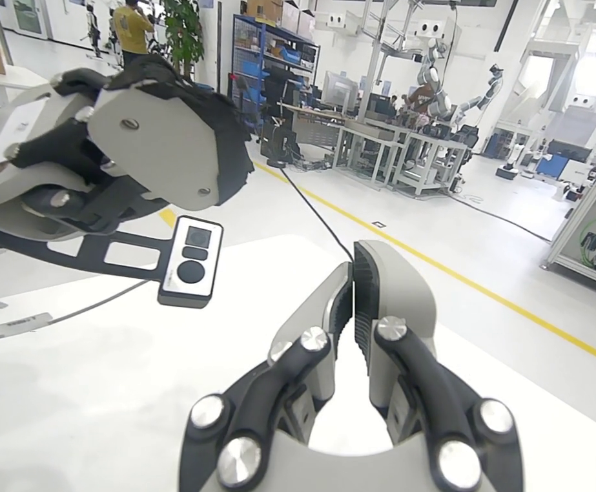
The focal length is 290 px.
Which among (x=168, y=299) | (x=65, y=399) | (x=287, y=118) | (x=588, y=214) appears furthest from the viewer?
(x=287, y=118)

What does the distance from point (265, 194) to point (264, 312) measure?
2.58 metres

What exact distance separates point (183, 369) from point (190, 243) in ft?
0.79

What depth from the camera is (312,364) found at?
3.05 inches

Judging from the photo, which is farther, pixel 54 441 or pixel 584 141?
pixel 584 141

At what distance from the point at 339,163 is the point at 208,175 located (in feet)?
15.23

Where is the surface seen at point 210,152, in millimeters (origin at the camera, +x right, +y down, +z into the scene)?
(-36, -41, 138)

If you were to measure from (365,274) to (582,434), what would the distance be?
0.55m

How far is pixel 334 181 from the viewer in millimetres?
3842

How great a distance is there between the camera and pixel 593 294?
7.043 feet

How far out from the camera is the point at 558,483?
0.29m

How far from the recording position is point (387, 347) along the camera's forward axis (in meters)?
0.07

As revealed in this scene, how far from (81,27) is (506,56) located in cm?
732.9

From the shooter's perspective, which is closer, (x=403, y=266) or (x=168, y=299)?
(x=403, y=266)

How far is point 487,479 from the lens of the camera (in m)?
0.05

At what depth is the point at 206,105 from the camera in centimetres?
12.4

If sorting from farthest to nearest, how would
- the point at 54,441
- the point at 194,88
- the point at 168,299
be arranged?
the point at 54,441 → the point at 168,299 → the point at 194,88

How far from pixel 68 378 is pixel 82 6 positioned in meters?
7.38

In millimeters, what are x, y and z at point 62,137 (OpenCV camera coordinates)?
(-86, -40, 130)

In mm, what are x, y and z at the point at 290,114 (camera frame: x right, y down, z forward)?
(-50, -1792, 4115)

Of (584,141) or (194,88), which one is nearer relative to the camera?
(194,88)

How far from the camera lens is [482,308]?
1775mm

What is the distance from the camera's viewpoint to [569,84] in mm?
4706
